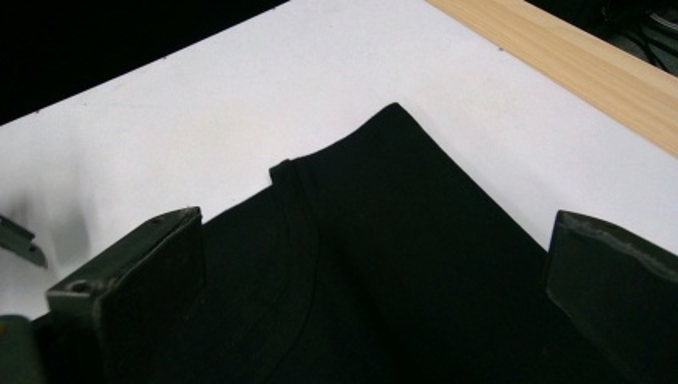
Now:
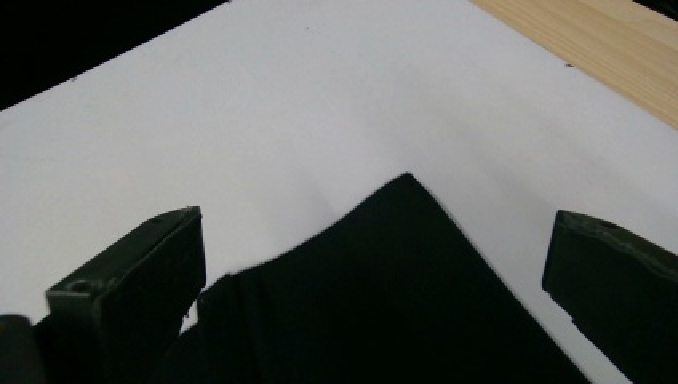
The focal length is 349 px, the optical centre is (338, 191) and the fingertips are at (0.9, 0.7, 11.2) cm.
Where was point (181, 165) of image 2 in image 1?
[247, 109]
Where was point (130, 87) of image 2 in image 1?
[208, 62]
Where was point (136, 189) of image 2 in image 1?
[217, 122]
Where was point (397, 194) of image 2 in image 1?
[390, 116]
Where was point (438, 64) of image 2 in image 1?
[418, 49]
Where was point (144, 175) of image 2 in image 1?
[222, 114]
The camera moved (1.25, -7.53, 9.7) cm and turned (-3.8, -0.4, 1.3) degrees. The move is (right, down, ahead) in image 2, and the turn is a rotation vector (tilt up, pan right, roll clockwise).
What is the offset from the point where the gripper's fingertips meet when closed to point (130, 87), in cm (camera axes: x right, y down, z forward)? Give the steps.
Match in image 1: (208, 62)
Lens distortion: small
Corrected for the turn = (208, 62) rotated by (3.8, 0.4, -1.3) degrees = (204, 38)
Parallax in x = 204 - 130 = 74 px
Pixels from centre = 204 - 338 = -134 px
Depth = (focal length × move right - pixels from centre × move ahead) / parallax = (349 × 1.25 - (-134) × 9.7) / 74 = (436.25 - (-1299.8)) / 74 = 1736.05 / 74 = 23.5 cm
Right of the camera ≈ -14.2 cm
Down from the camera ≈ -7.1 cm
Offset = (right, down, depth) - fingertips = (-14.2, -7.1, 23.5) - (0.9, 0.7, 11.2) = (-15.1, -7.8, 12.3) cm
Between the fingers? no
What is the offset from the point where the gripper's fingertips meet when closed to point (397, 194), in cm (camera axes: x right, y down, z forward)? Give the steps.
Match in image 1: (390, 116)
Lens distortion: small
Corrected for the turn = (390, 116) rotated by (3.8, 0.4, -1.3) degrees = (391, 90)
Parallax in y = 90 - 194 = -104 px
Pixels from centre = 90 - 191 = -101 px
Depth = (focal length × move down - pixels from centre × move ahead) / parallax = (349 × (-7.53) - (-101) × 9.7) / (-104) = (-2627.97 - (-979.7)) / (-104) = -1648.27 / (-104) = 15.8 cm
Right of the camera = (x - centre x) × depth / focal length = (397 - 338) × 15.8 / 349 = 2.7 cm
Down from the camera = (y - centre y) × depth / focal length = (194 - 191) × 15.8 / 349 = 0.1 cm
Offset = (right, down, depth) - fingertips = (2.7, 0.1, 15.8) - (0.9, 0.7, 11.2) = (1.8, -0.6, 4.6) cm
Between the fingers? no
